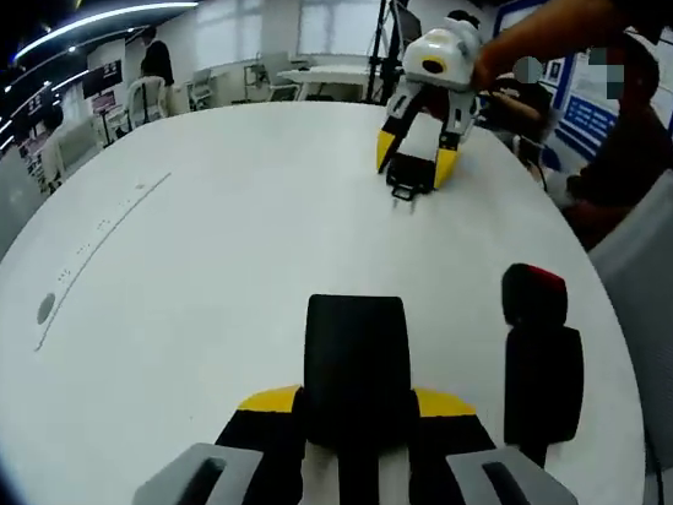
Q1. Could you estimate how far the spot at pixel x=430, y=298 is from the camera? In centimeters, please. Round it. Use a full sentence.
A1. The z-distance from the camera to the spot at pixel x=430, y=298 is 16 centimeters.

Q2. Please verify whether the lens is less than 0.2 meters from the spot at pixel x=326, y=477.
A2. Yep

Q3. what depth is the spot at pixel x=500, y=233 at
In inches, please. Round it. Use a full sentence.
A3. In camera coordinates, the spot at pixel x=500, y=233 has a depth of 8 inches.

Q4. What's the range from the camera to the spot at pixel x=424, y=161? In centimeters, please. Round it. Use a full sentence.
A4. The spot at pixel x=424, y=161 appears at a camera distance of 26 centimeters.

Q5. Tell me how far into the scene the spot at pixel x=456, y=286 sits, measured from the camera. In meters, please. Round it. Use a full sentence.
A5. The spot at pixel x=456, y=286 lies at roughly 0.17 meters from the camera.

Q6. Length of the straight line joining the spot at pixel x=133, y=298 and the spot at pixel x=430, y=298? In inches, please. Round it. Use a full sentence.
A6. distance from the spot at pixel x=133, y=298 to the spot at pixel x=430, y=298 is roughly 9 inches

